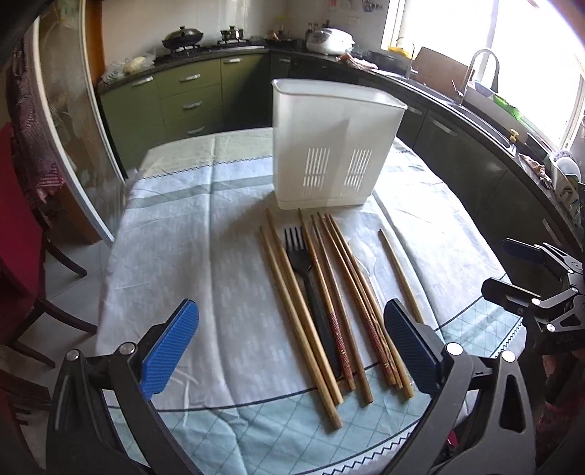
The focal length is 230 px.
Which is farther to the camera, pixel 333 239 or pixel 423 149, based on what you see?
pixel 423 149

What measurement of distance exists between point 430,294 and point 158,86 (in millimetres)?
1719

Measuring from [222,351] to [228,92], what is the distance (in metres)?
1.76

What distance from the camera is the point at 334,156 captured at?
238 mm

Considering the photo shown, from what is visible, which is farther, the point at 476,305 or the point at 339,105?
the point at 476,305

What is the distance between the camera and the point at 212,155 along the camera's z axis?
1.229ft

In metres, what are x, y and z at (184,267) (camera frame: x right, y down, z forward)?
(-0.121, 0.032, 0.235)

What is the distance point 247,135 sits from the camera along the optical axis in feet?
1.39

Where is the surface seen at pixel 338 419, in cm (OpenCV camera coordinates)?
(4.2, 16.0, 14.9)

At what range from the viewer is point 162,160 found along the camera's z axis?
0.36 m

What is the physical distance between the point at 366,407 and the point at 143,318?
9.52 inches

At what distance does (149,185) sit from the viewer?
1.034ft

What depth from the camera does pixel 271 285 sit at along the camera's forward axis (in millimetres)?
232

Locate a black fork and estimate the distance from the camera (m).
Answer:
[310,289], 0.229 m

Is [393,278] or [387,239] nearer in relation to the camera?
[393,278]

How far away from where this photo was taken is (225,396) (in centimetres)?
15.9

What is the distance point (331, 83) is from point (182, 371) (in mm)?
347

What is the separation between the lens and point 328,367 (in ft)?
0.59
